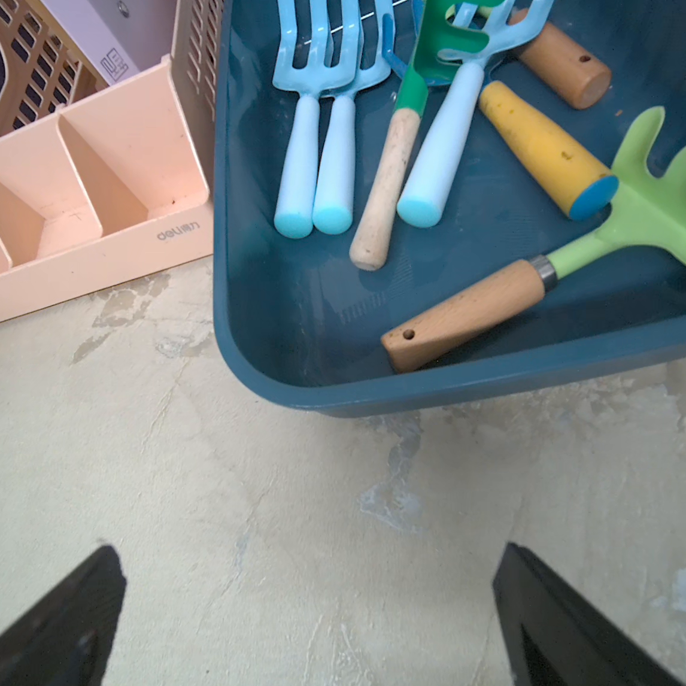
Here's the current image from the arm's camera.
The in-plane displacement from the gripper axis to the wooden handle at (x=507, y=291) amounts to 94 mm right and 24 mm up.
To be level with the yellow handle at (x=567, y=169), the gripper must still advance 162 mm.
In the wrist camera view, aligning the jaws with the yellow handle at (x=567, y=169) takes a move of 129 mm right and 73 mm up.
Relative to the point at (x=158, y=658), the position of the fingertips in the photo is higher.
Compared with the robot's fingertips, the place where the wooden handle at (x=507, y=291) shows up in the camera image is higher.
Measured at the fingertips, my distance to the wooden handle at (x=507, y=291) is 159 mm.
